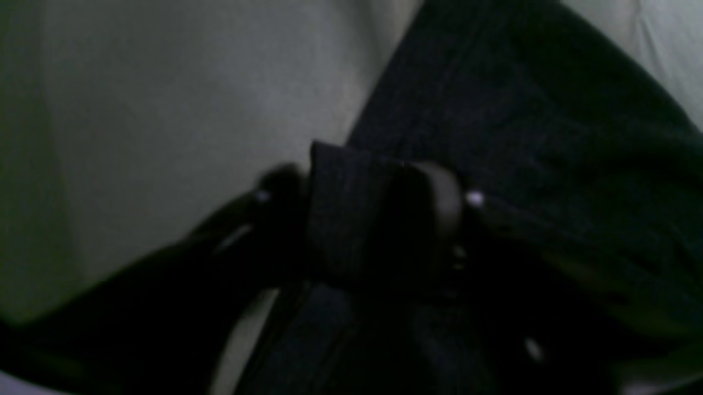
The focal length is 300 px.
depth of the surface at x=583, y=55 Maybe 5.6 in.
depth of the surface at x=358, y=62 Maybe 5.5 in.
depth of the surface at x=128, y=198 Maybe 4.7 in.
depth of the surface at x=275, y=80 Maybe 5.2 in.
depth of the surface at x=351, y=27 Maybe 5.5 in.
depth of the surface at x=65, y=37 Maybe 4.9 in.
